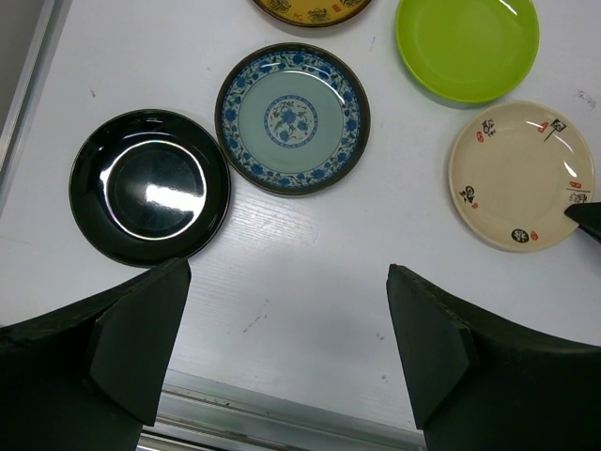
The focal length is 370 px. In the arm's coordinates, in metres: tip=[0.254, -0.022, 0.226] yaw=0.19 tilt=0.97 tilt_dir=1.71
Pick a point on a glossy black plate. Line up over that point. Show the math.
Glossy black plate: pixel (150, 200)
Where the gripper would land: (277, 264)
Error right in the image ~ -0.123 m
Error up in the image ~ 0.060 m
Image right, in the arm's axes = (cos(yaw), sin(yaw)) = (cos(0.19), sin(0.19)) = (0.982, 0.189)
Image up, in the arm's axes = (-sin(yaw), cos(yaw)) = (-0.189, 0.982)
Move = error right * image right + error up * image up = -0.123 * (0.982, 0.189) + 0.060 * (-0.189, 0.982) = (-0.132, 0.036) m
New position = tip + move = (0.254, -0.022) + (-0.132, 0.036) = (0.122, 0.014) m
Distance to move = sqrt((-0.132)**2 + 0.036**2) = 0.137 m
Lined up before moving (within 0.02 m)? 0.137 >= 0.02, so no
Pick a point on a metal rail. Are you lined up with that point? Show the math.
Metal rail: pixel (263, 413)
Where the gripper would land: (277, 264)
Error right in the image ~ -0.011 m
Error up in the image ~ -0.144 m
Image right, in the arm's axes = (cos(yaw), sin(yaw)) = (cos(0.19), sin(0.19)) = (0.982, 0.189)
Image up, in the arm's axes = (-sin(yaw), cos(yaw)) = (-0.189, 0.982)
Move = error right * image right + error up * image up = -0.011 * (0.982, 0.189) + (-0.144) * (-0.189, 0.982) = (0.016, -0.143) m
New position = tip + move = (0.254, -0.022) + (0.016, -0.143) = (0.270, -0.165) m
Distance to move = sqrt(0.016**2 + (-0.143)**2) = 0.144 m
Lined up (within 0.02 m)? 0.144 >= 0.02, so no
